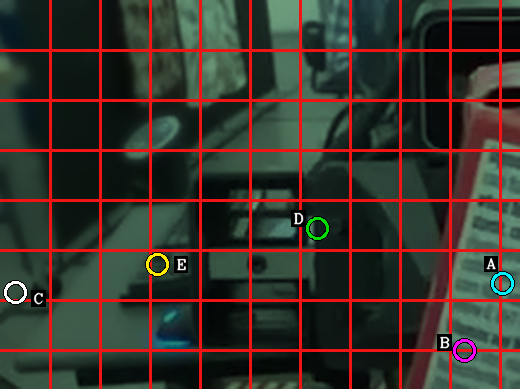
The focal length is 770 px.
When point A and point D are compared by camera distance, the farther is point D.
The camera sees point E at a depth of 120.6 cm.
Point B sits 11.0 cm from the camera.
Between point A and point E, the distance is 111.8 cm.
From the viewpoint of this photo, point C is 342.8 cm away.
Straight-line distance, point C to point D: 335.0 cm.
